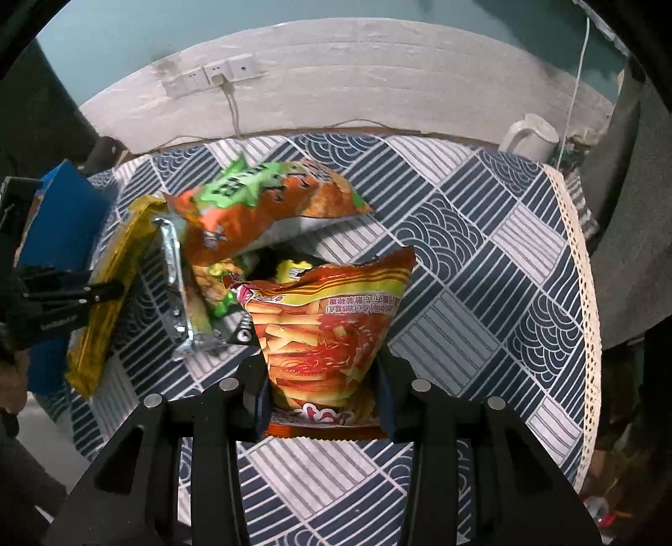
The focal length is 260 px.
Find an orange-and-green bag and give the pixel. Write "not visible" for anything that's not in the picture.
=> (269, 206)
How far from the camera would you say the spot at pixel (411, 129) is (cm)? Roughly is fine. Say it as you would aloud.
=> seventy-two centimetres
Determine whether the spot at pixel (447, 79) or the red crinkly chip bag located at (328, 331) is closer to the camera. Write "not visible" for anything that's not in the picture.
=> the red crinkly chip bag located at (328, 331)
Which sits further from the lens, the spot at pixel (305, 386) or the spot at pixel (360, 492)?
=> the spot at pixel (360, 492)
